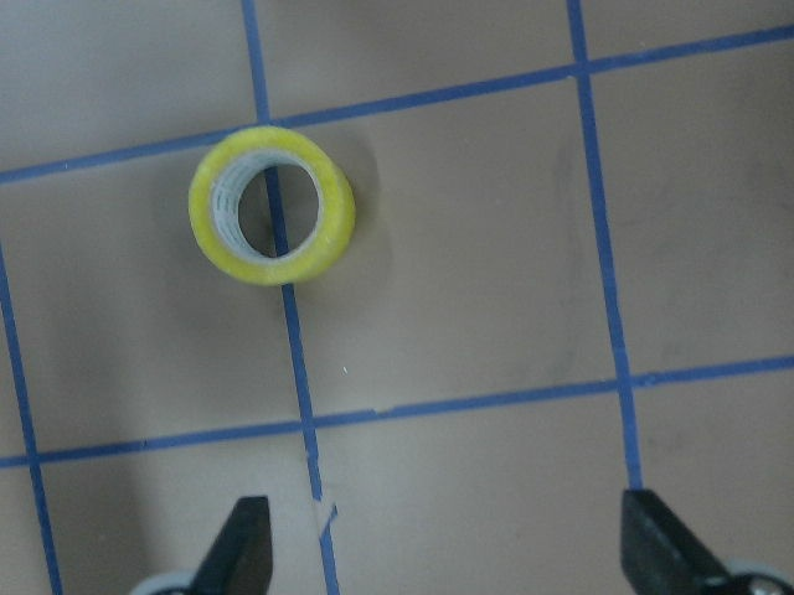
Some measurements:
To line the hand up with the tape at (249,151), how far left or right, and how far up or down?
left: 11.9 cm, up: 13.5 cm
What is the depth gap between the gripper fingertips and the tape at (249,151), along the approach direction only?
25.6 cm
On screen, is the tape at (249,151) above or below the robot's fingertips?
above
